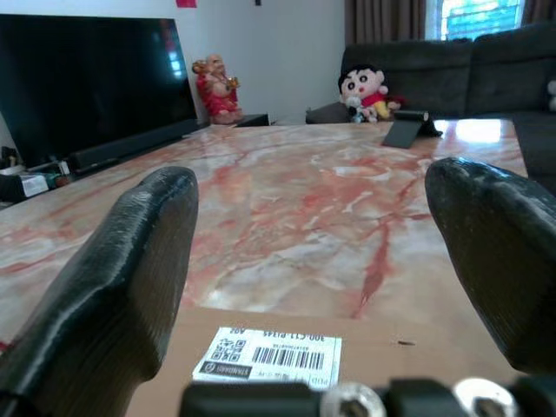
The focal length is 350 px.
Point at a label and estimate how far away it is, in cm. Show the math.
Pixel: (270, 358)
Endpoints: (205, 353), (340, 362)
Size in the image = √((340 - 205)² + (362 - 353)²) = 135 px
Real size ≈ 9.6 cm
Depth = focal length × real size / size in the image = 350 × 9.6 / 135 = 24.9 cm
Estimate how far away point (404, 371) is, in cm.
21.9
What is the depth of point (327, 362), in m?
0.23
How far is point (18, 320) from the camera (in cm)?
33.6
